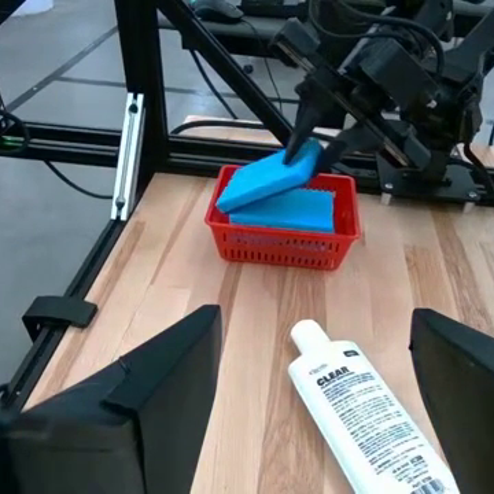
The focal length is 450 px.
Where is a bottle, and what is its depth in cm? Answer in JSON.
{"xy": [391, 464], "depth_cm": 29.1}
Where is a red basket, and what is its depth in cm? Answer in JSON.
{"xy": [249, 244], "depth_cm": 45.6}
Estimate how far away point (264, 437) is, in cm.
33.6
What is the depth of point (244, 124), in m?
0.706
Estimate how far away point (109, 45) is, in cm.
348.7
